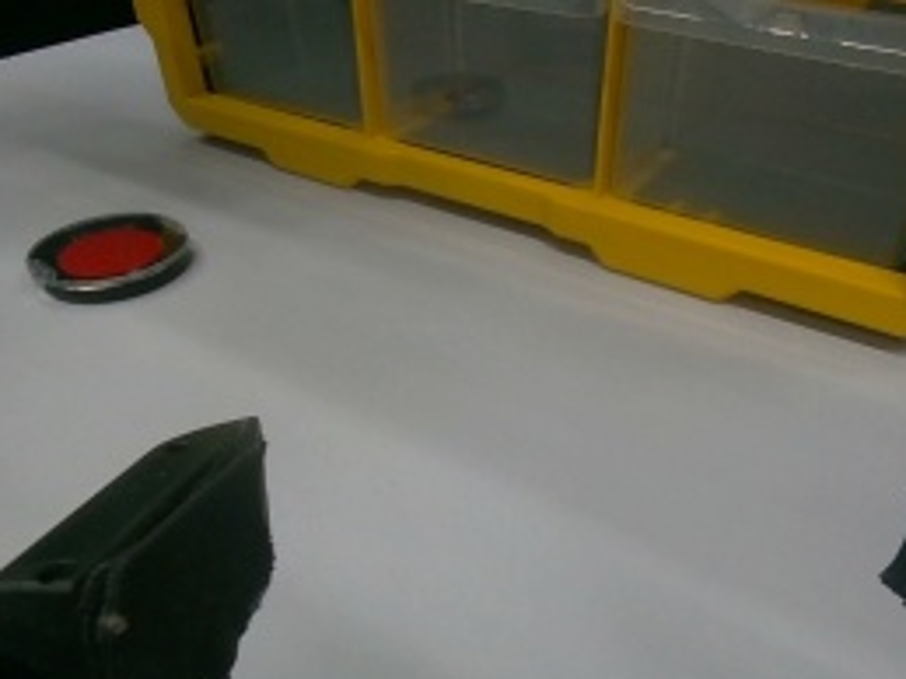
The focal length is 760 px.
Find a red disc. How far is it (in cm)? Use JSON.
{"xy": [106, 253], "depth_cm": 30.8}
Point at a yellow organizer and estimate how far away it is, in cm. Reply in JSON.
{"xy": [750, 141], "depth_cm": 26.8}
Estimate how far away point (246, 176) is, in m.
0.385
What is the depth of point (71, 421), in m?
0.241
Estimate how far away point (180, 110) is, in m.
0.410
